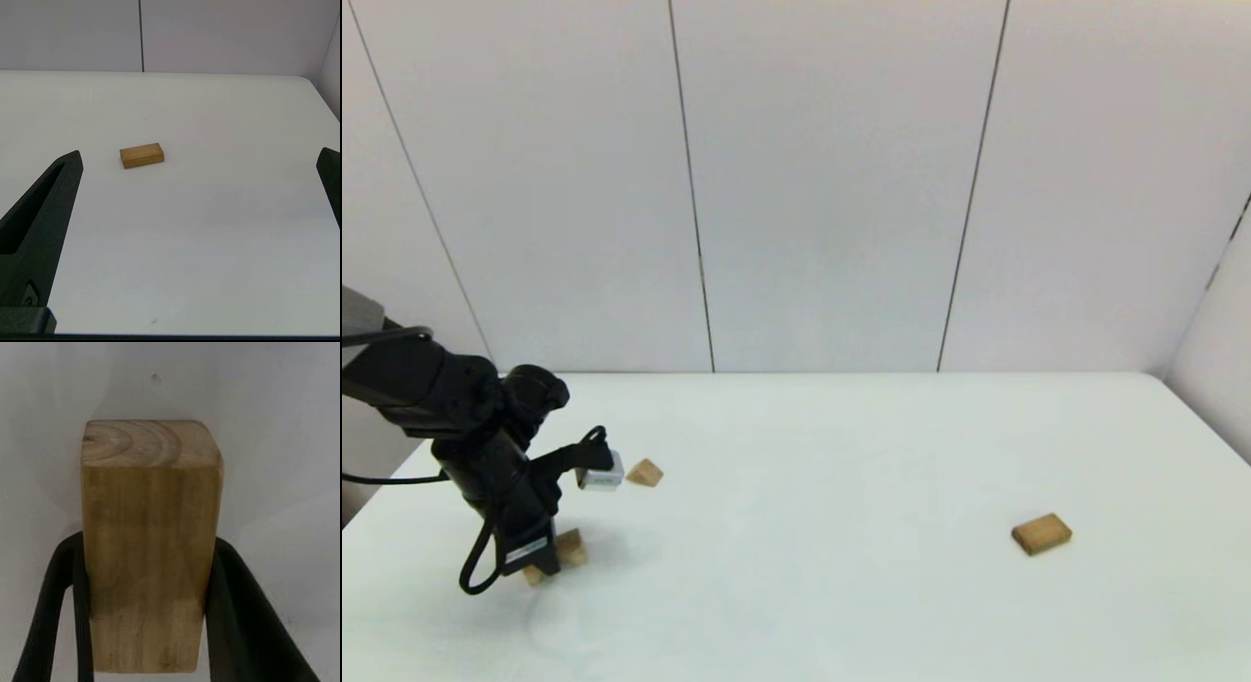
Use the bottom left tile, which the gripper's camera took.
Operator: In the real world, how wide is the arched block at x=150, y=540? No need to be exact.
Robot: 3 cm
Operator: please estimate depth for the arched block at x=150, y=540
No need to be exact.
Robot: 10 cm
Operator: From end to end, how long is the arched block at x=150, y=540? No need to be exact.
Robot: 7 cm
